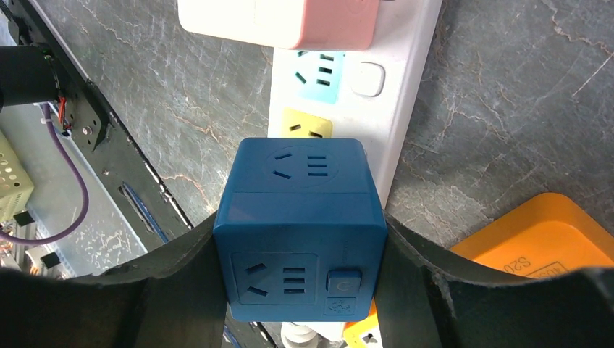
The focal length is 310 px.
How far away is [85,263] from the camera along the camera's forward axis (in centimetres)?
57.4

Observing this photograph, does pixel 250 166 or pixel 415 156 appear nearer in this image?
pixel 250 166

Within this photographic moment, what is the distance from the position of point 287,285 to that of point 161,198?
0.928ft

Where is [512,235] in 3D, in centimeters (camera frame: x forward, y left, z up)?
(13.9, -9.2, -2.7)

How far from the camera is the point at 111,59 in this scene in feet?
1.041

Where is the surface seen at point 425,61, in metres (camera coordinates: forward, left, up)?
(0.147, -0.057, 0.053)

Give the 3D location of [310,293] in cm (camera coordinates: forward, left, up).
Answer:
(12.0, -0.2, -4.5)

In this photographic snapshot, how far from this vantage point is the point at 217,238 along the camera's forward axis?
0.345 feet

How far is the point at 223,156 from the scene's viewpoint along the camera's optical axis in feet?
0.894

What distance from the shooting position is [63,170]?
1.592 ft

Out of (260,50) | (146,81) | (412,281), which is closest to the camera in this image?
(412,281)

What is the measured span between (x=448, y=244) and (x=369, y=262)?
99 millimetres

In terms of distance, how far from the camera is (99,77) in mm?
341

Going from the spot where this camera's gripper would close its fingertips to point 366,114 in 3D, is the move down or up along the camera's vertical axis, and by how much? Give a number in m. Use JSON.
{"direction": "up", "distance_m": 0.047}

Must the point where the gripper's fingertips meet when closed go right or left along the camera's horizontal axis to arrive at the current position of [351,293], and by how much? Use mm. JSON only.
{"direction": "right", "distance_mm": 19}

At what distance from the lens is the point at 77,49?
13.63 inches

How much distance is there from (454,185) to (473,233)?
30 millimetres

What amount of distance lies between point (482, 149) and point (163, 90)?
0.263 m

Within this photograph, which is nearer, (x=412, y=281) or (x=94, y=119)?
(x=412, y=281)

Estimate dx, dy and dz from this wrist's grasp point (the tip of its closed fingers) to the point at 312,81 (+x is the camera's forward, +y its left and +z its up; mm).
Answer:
(17, -5, 66)

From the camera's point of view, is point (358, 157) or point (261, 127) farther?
point (261, 127)

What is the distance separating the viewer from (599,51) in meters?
0.126

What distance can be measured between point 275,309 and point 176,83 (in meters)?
0.226

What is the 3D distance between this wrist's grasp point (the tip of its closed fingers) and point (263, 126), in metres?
0.106

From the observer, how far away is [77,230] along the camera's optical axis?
53.8 centimetres

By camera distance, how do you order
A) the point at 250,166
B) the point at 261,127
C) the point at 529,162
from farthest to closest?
the point at 261,127
the point at 529,162
the point at 250,166

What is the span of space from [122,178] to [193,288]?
0.355 metres
